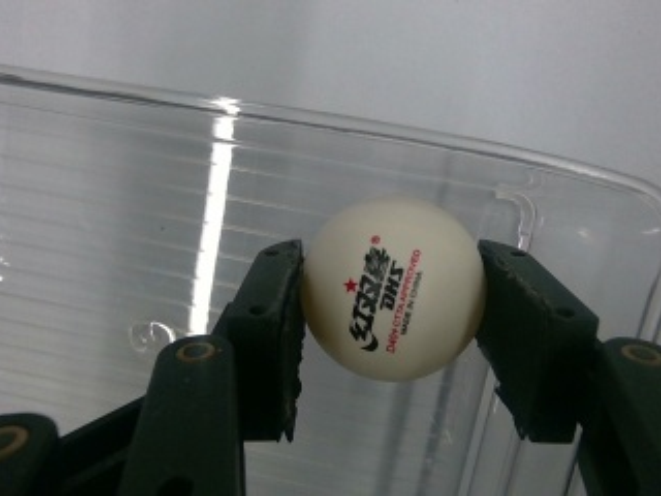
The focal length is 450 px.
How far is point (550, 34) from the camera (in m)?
0.15
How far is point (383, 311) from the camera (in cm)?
7.6
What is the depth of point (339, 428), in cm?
17.6
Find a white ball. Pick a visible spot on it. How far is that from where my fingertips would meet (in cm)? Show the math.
Where the fingertips would meet: at (389, 278), depth: about 11.4 cm
White ball: at (391, 273), depth: about 7.6 cm
Ahead = object depth - fingertip depth = 7.6 - 11.4 = -3.8 cm
Right of the fingertips: about -0.3 cm
Down from the fingertips: about -0.3 cm
Total distance = sqrt(ahead^2 + right^2 + down^2) = sqrt((-3.8)^2 + (-0.3)^2 + (-0.3)^2) = 3.8 cm
